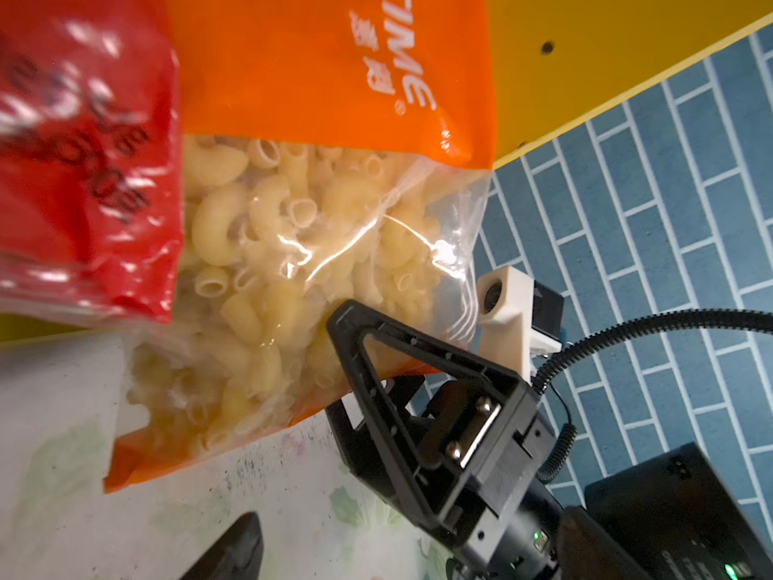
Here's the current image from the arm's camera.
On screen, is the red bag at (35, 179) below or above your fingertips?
above
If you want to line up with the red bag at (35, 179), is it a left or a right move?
left
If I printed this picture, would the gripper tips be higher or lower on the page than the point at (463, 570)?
higher
